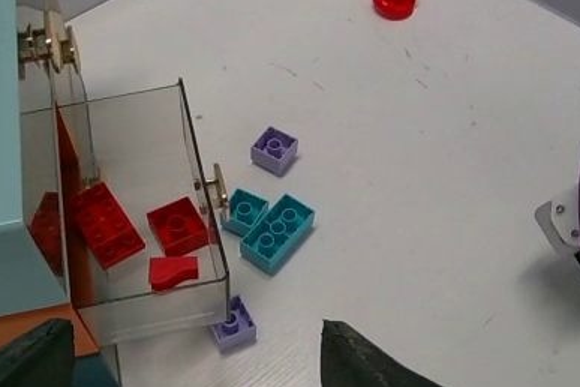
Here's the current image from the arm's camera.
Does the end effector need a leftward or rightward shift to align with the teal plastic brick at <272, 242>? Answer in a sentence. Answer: Relative to the end effector, the teal plastic brick at <272, 242> falls on the right.
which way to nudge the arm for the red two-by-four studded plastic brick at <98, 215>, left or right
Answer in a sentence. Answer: From the hand's current position, the red two-by-four studded plastic brick at <98, 215> is to the left.
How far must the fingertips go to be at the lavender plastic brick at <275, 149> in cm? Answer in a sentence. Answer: The distance from the fingertips to the lavender plastic brick at <275, 149> is 42.3 cm.
